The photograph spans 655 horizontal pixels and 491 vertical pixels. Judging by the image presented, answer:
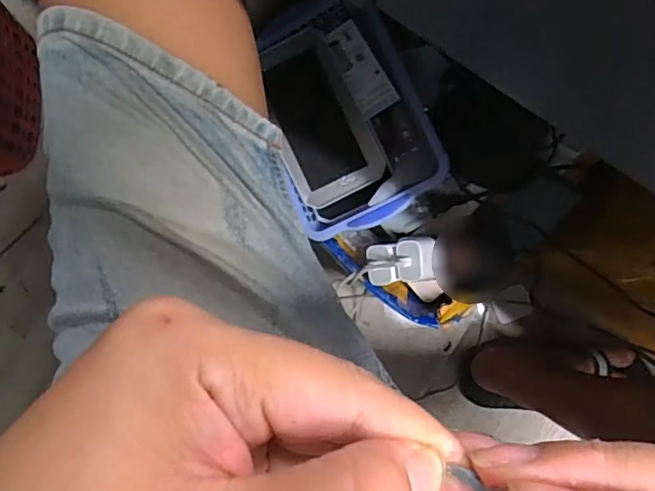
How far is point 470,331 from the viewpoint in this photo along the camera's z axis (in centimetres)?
82.5

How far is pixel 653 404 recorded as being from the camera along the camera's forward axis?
67.1 centimetres

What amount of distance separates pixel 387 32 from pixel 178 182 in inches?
14.26

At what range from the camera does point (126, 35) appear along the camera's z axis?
0.286 metres

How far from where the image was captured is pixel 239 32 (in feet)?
1.070

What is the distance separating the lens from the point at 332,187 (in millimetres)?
583

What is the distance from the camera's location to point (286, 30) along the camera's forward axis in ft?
1.898

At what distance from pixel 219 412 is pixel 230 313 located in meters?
0.192

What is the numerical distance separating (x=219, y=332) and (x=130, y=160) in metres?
0.192

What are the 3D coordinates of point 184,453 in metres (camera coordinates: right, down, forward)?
(-0.030, 0.044, 0.116)

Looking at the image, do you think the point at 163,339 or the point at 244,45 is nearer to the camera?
the point at 163,339

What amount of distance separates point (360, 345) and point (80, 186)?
7.69 inches

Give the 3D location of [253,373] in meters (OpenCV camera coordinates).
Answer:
(-0.017, 0.029, 0.123)

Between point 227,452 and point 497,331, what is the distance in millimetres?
794

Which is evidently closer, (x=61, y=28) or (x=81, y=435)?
(x=81, y=435)

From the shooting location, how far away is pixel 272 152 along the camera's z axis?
349 millimetres

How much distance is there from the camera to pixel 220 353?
122mm

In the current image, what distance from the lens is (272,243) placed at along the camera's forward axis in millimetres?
327

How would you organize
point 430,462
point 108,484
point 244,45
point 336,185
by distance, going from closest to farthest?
point 108,484 → point 430,462 → point 244,45 → point 336,185

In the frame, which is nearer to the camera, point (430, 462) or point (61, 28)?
point (430, 462)

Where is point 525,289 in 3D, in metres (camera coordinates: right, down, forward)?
(0.300, 0.066, 0.835)

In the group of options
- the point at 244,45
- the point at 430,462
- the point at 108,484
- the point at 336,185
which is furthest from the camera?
the point at 336,185

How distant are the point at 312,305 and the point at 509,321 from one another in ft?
1.943
